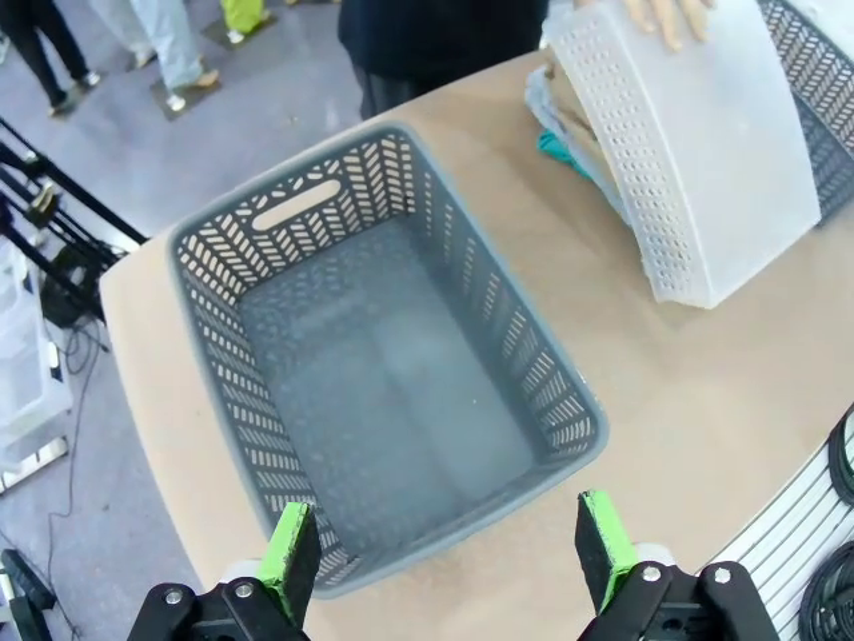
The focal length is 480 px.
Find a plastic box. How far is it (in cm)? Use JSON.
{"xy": [395, 393], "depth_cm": 42.5}
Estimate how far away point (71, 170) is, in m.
1.710
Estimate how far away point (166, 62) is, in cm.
152.8
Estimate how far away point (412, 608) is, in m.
0.364
